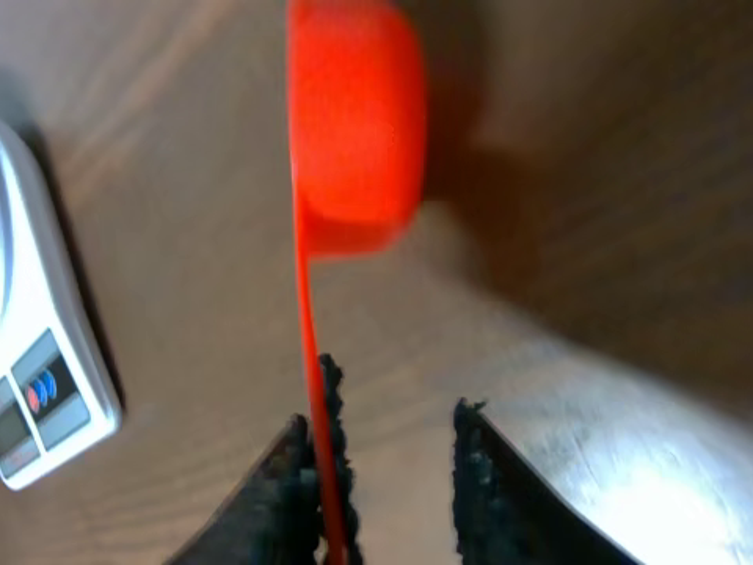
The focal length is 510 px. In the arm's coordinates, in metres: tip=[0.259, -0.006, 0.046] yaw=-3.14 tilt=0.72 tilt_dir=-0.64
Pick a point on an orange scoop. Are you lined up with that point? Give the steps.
Orange scoop: at (358, 76)
Spot straight below the gripper: (492, 399)
Error right in the image ≈ -0.009 m
Error up in the image ≈ 0.077 m
Image right, in the arm's axes = (cos(yaw), sin(yaw)) = (cos(-3.14), sin(-3.14)) = (-1.000, -0.002)
Image up, in the arm's axes = (-sin(yaw), cos(yaw)) = (0.002, -1.000)
Move = error right × image right + error up × image up = -0.009 × (-1.000, -0.002) + 0.077 × (0.002, -1.000) = (0.009, -0.077) m
Target = tip + move = (0.259, -0.006) + (0.009, -0.077) = (0.268, -0.083) m
Distance to move = √(0.009² + (-0.077)²) = 0.078 m
Lined up (within 0.02 m)? 0.078 ≥ 0.02, so no
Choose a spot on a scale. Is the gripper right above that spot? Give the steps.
Scale: at (16, 336)
Spot straight below the gripper: (492, 399)
Error right in the image ≈ -0.267 m
Error up in the image ≈ -0.002 m
Image right, in the arm's axes = (cos(yaw), sin(yaw)) = (cos(-3.14), sin(-3.14)) = (-1.000, -0.002)
Image up, in the arm's axes = (-sin(yaw), cos(yaw)) = (0.002, -1.000)
Move = error right × image right + error up × image up = -0.267 × (-1.000, -0.002) + (-0.002) × (0.002, -1.000) = (0.267, 0.003) m
Target = tip + move = (0.259, -0.006) + (0.267, 0.003) = (0.526, -0.003) m
Distance to move = √(0.267² + 0.003²) = 0.267 m
Lined up (within 0.02 m)? 0.267 ≥ 0.02, so no
